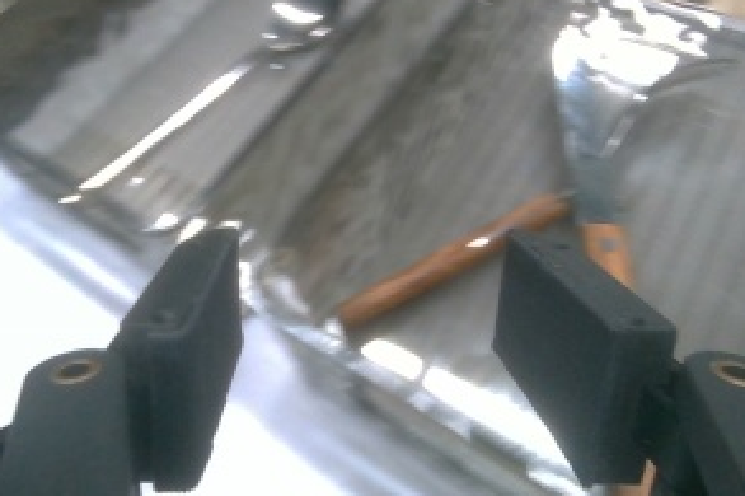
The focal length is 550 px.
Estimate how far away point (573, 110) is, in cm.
25.4
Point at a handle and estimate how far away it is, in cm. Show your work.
Position in the image: (542, 212)
Edge pixels: (339, 320), (565, 198)
Apparent size = sqrt((565 - 339)^2 + (320 - 198)^2) = 257 px
Actual size: about 10.6 cm
Distance from the camera = focal length * actual size / apparent size = 550 * 10.6 / 257 = 22.7 cm
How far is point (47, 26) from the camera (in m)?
0.30
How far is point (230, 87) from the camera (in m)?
0.30
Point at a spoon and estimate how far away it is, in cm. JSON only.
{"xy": [303, 13], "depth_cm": 29.0}
